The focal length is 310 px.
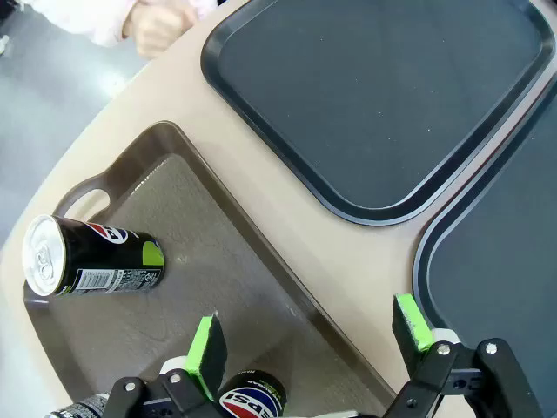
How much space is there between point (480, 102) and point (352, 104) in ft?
0.395

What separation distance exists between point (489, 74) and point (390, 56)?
0.100 metres

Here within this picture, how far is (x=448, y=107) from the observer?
235 mm

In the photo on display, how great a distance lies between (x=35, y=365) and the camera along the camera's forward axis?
28.9 centimetres

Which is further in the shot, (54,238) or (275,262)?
(275,262)

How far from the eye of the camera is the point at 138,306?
10.43 inches

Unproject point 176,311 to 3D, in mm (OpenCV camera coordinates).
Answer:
(-95, 76, 258)

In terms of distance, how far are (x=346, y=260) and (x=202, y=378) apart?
16.5 centimetres

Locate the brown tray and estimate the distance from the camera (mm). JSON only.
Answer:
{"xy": [262, 287], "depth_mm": 247}

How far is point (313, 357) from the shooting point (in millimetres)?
234

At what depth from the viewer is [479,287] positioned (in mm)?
217

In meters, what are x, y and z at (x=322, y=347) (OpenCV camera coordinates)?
(0.030, 0.096, 0.234)

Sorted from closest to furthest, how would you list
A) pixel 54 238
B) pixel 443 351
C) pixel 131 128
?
pixel 443 351
pixel 54 238
pixel 131 128

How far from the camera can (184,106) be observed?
0.281 m

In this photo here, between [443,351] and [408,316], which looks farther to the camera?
[408,316]

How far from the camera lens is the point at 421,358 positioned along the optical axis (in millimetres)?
95

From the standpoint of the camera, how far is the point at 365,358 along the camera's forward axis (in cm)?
21.5

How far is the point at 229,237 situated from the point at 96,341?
0.188m
